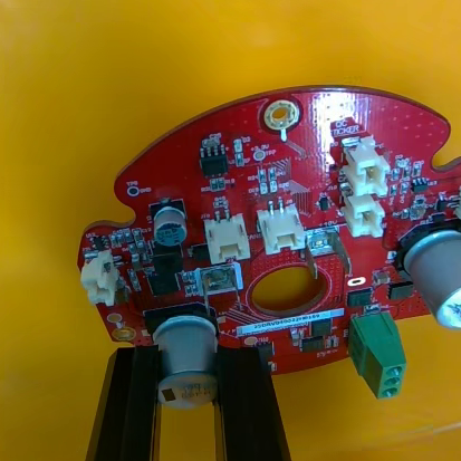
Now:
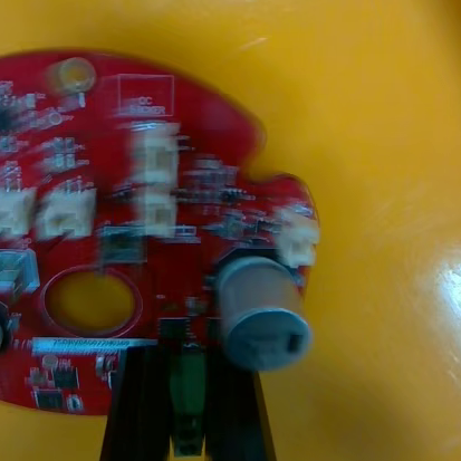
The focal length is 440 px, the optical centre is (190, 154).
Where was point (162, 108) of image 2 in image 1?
moved
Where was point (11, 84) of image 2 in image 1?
moved
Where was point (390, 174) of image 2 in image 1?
out of view
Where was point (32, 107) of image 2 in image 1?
moved
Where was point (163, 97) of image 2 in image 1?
moved
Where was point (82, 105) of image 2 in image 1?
moved
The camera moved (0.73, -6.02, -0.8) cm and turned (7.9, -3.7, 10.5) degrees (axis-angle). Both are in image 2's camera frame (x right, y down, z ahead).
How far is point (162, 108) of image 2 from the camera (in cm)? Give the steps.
Match in image 1: it moved, so can't triangulate
Estimated depth ~ 8.1 cm
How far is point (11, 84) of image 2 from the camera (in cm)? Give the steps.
Match in image 1: it moved, so can't triangulate
Estimated depth ~ 7.8 cm
